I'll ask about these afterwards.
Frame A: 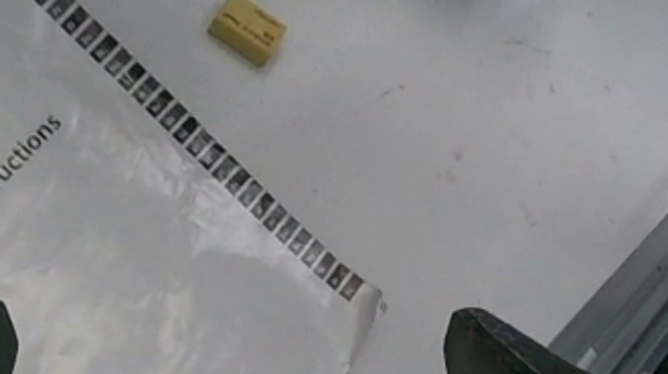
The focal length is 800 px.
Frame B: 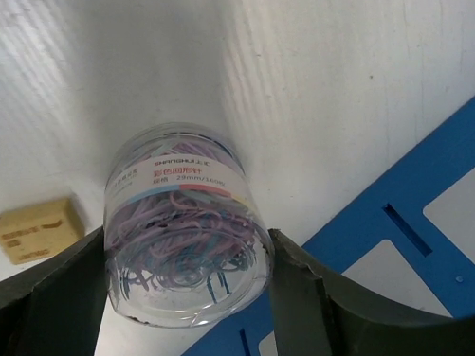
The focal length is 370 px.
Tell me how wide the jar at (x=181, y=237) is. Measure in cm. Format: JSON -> {"estimate_cm": 5.2}
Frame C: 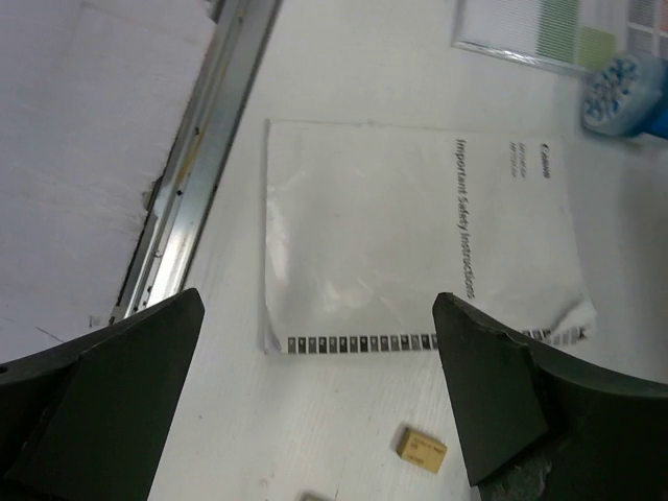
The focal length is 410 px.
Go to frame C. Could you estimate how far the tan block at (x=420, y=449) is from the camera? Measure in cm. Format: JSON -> {"estimate_cm": 31.1}
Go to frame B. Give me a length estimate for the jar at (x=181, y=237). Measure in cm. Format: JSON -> {"estimate_cm": 7.8}
